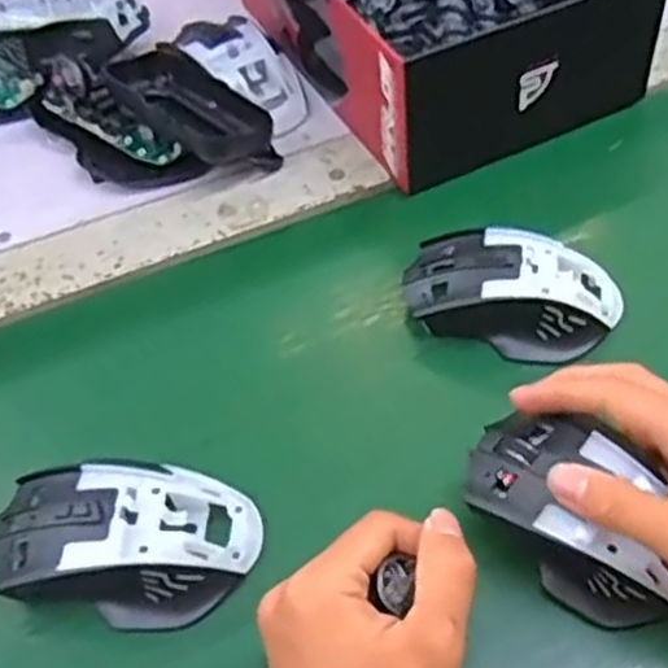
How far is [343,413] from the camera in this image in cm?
51.1

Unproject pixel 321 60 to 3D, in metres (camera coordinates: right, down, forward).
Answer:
(-0.004, -0.174, 0.611)

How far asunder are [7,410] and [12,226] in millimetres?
128

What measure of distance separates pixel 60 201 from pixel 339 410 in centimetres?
20.8

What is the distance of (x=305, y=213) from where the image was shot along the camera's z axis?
55.0 centimetres

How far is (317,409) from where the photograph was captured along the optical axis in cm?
50.9

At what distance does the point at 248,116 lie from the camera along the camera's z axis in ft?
1.857

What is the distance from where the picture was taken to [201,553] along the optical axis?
0.388m

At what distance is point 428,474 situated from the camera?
506 mm

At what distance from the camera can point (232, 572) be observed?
39.1 centimetres

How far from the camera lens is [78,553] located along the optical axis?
0.378 m

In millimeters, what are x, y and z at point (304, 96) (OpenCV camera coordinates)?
(-15, -150, 607)

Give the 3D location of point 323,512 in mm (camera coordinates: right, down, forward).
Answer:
(-5, 101, 491)

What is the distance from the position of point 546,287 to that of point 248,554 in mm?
201

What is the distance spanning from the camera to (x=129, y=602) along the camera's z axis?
15.18 inches

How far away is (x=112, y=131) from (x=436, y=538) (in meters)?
0.366
